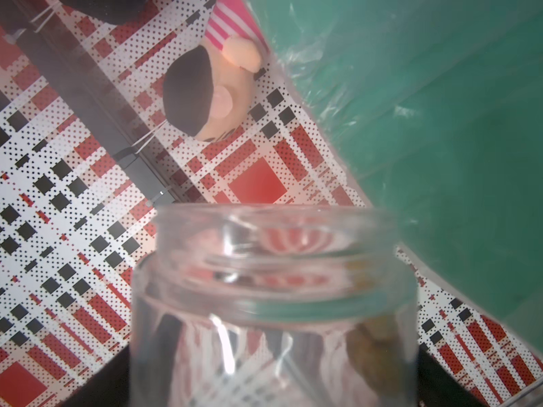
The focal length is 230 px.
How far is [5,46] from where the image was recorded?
305 mm

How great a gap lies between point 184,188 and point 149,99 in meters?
0.132

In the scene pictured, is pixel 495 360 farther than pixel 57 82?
Yes

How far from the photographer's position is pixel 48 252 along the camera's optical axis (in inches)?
14.08

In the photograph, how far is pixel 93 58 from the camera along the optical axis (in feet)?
1.047

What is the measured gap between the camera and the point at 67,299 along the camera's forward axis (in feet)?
1.224

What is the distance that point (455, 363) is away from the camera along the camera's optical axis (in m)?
0.455

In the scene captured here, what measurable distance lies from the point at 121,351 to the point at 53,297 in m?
0.438

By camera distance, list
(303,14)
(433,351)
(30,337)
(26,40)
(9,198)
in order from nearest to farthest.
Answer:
(303,14) → (26,40) → (9,198) → (30,337) → (433,351)

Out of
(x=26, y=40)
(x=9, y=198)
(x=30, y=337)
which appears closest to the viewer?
(x=26, y=40)

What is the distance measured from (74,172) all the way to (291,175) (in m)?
0.330

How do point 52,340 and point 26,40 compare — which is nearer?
point 26,40

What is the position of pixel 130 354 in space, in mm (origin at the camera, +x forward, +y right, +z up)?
(72, -44, -45)

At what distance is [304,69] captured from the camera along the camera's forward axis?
0.460 feet

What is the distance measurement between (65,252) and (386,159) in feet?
1.517

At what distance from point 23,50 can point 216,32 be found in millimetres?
247

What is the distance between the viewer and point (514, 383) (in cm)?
47.0

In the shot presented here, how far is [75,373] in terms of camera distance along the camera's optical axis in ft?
1.303

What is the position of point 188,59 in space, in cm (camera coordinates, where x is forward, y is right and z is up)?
(24.3, -8.9, 14.4)

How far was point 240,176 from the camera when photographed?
36.9cm

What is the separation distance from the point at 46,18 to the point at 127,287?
0.373 meters

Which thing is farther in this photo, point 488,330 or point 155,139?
point 488,330

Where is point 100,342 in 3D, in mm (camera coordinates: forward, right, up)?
(390, -290, -221)
